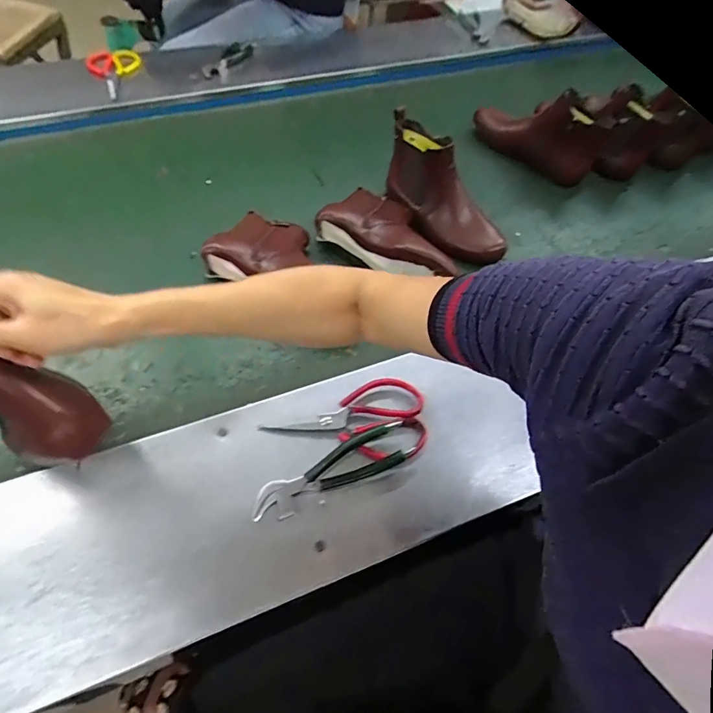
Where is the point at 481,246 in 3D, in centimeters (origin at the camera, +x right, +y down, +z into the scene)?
(20.9, -18.4, 73.0)

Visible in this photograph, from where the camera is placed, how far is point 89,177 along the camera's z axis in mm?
1027

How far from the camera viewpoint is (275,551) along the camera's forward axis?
480 millimetres

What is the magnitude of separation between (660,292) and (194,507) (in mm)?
490

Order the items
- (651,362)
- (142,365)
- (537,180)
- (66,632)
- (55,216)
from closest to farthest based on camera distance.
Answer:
(651,362), (66,632), (142,365), (537,180), (55,216)

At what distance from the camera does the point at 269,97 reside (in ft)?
3.335

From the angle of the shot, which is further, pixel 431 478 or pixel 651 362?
pixel 431 478

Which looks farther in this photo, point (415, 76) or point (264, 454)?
point (415, 76)

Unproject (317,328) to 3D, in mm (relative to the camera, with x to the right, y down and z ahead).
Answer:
(-37, -26, 407)

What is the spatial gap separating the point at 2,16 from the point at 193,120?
2.709 feet

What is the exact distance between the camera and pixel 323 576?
46.7 cm

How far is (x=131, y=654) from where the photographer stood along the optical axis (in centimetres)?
42.1

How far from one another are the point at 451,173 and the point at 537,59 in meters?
0.588

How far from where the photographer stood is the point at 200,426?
0.540 meters

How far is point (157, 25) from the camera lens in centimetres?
118.6

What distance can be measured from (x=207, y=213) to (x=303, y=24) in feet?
1.794

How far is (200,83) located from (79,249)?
509 millimetres

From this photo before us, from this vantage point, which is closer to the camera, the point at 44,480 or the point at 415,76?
the point at 44,480

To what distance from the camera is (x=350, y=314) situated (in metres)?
0.399

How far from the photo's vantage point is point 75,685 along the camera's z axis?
0.407 meters

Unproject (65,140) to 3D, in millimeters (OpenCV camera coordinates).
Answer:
(-639, -473, 959)

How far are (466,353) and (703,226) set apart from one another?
801 millimetres

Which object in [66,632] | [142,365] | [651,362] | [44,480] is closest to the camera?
[651,362]
